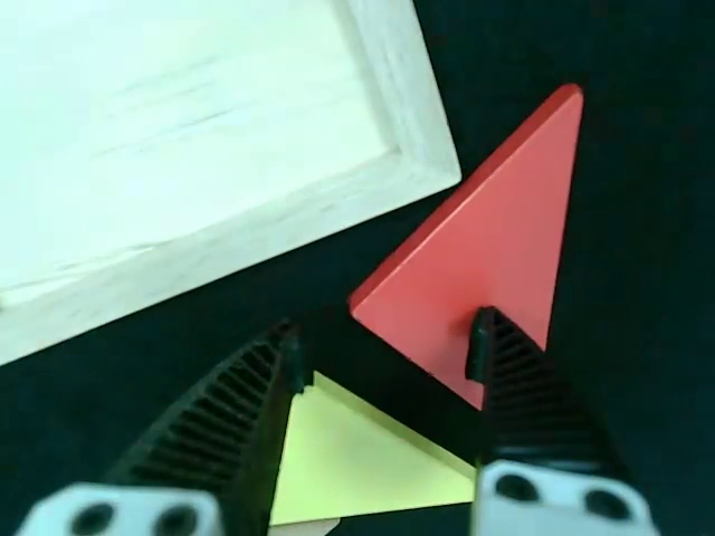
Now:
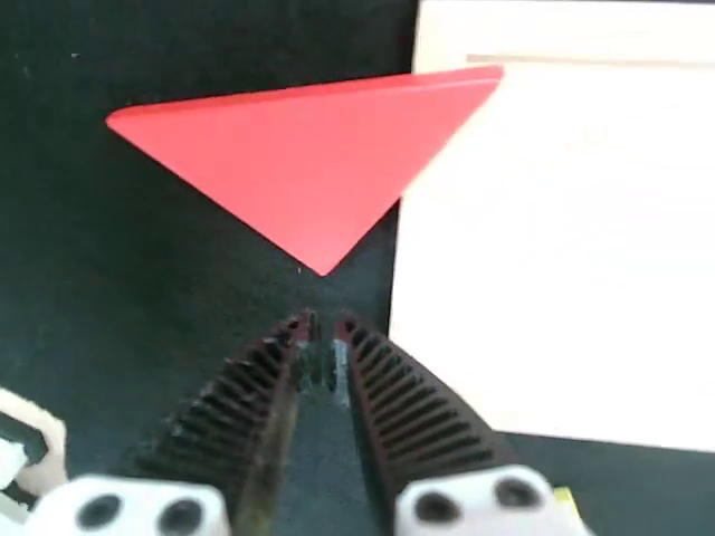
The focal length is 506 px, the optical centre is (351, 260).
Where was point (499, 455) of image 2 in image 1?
on the gripper
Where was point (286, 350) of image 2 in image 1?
on the gripper
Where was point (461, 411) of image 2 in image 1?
on the gripper
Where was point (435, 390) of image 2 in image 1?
on the gripper
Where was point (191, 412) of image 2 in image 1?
on the gripper
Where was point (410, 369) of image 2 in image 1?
on the gripper
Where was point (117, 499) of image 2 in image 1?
on the gripper
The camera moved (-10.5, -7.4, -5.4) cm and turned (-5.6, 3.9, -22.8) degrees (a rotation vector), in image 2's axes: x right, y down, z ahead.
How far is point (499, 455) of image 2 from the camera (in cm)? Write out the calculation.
Match in image 1: it moves with the camera, so can't triangulate
Depth by eye ≈ 8.6 cm
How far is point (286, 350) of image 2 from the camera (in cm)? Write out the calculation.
Match in image 1: it moves with the camera, so can't triangulate
Depth by eye ≈ 11.6 cm
